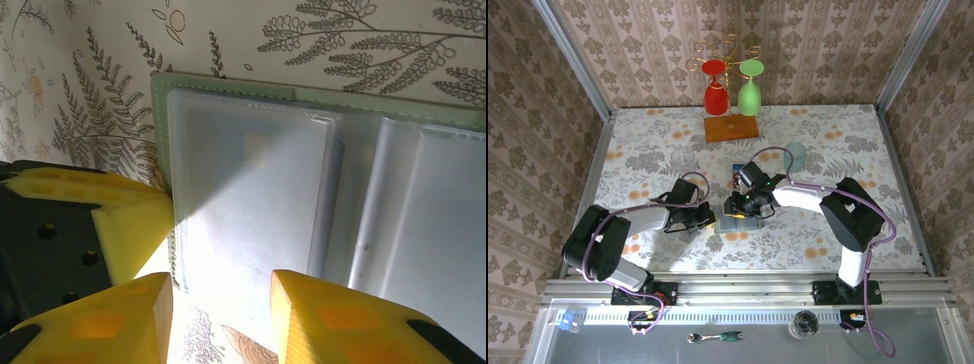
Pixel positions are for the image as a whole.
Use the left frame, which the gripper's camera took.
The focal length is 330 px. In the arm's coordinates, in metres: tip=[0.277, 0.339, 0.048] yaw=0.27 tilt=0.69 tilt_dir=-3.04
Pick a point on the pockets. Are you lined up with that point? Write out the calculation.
Pockets: pixel (266, 177)
Spot straight below the gripper: (280, 234)
Offset right in the image ≈ -0.006 m
Offset up in the image ≈ 0.021 m
Image right, in the arm's axes = (cos(yaw), sin(yaw)) = (cos(0.27), sin(0.27)) = (0.964, 0.267)
Image up, in the arm's axes = (-sin(yaw), cos(yaw)) = (-0.267, 0.964)
Move = offset right × image right + offset up × image up = -0.006 × (0.964, 0.267) + 0.021 × (-0.267, 0.964) = (-0.011, 0.019) m
New position = tip + move = (0.277, 0.339) + (-0.011, 0.019) = (0.266, 0.358) m
Length of the move = √((-0.011)² + 0.019²) = 0.022 m
Lined up (within 0.02 m)? 0.022 ≥ 0.02, so no
